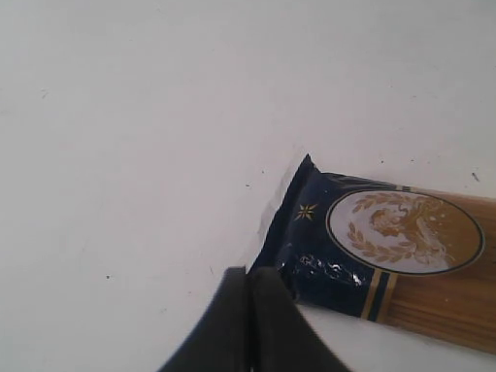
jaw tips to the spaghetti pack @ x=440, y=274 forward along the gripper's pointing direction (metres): 0.088
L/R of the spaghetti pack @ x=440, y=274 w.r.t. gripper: right
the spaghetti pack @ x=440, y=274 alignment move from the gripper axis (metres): right by 0.087 / down by 0.047
